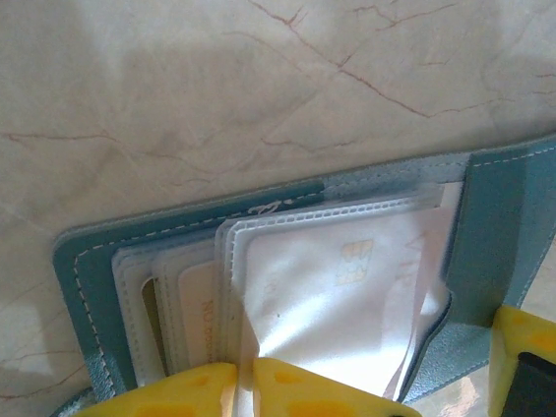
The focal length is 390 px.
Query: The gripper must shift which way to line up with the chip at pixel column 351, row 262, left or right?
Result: Right
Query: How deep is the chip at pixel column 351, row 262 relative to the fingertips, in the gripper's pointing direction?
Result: 0.9 cm
